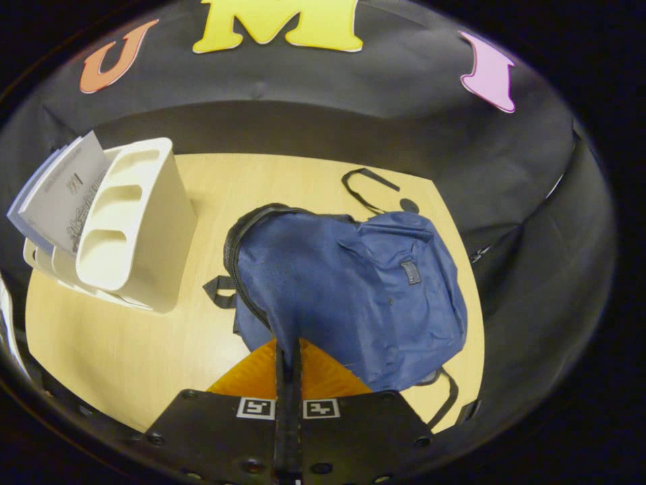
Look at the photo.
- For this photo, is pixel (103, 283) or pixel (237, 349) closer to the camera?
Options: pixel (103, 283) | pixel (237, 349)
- pixel (103, 283)
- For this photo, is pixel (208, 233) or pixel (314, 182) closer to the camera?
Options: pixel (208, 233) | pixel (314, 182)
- pixel (208, 233)
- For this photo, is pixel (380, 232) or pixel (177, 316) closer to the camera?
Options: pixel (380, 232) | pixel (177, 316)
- pixel (177, 316)
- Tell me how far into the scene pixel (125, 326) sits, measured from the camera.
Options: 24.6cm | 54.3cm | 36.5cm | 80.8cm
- 24.6cm
